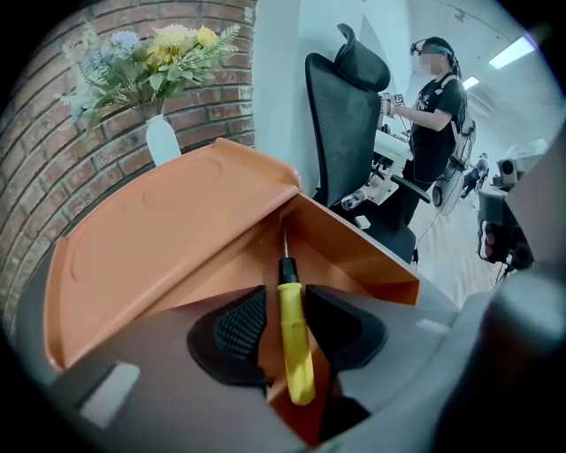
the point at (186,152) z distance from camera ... 33.8cm
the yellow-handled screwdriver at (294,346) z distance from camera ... 7.9cm
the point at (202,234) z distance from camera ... 7.2cm
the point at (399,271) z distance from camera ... 7.7cm
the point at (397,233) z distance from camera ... 55.6cm
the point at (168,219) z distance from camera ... 7.5cm
